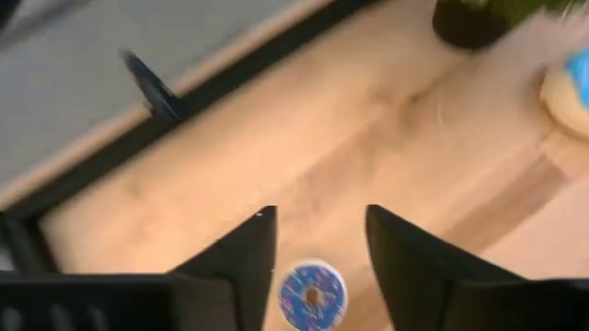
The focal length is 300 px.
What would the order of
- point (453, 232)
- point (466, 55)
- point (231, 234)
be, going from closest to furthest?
point (231, 234), point (453, 232), point (466, 55)

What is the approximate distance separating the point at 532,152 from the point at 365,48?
0.156 meters

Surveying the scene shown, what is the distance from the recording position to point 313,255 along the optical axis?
222mm

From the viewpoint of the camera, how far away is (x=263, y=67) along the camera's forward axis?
25.5 cm

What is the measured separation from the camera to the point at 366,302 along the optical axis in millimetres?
212

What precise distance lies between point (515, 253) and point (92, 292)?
25.9 cm

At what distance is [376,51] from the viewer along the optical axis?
0.255 m

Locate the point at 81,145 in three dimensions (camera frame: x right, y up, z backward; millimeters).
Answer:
(-177, 19, -243)

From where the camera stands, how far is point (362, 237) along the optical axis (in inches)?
8.74

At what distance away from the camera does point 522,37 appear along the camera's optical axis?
0.250m

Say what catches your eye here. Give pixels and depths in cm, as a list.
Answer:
- tiny purple-blue donut (313, 294): 20.6 cm

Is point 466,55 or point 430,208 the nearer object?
point 430,208

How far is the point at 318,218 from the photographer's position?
0.746ft

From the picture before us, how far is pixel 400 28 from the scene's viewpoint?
0.847ft

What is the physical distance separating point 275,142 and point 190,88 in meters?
0.088

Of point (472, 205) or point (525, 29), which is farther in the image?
point (525, 29)

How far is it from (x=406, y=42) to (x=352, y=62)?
1.96 inches

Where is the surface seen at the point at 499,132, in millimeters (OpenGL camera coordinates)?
(160, 29, -234)
